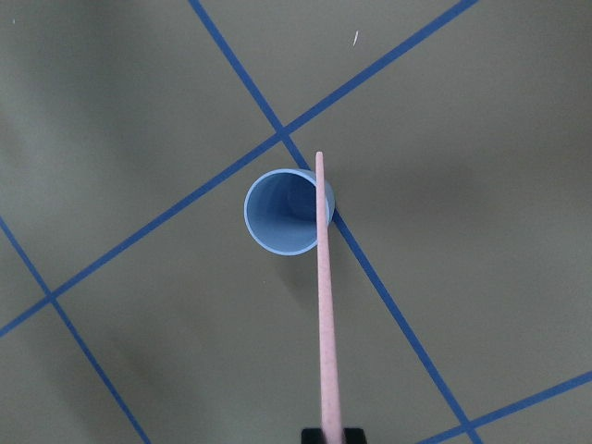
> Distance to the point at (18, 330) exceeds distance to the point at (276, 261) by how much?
4 inches
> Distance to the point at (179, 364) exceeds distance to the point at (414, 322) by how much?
3 inches
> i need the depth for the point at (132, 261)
22 inches
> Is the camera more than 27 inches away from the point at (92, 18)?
No
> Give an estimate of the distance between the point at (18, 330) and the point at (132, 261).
9 inches
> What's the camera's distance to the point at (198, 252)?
21 inches
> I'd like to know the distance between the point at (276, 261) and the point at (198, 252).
4 inches
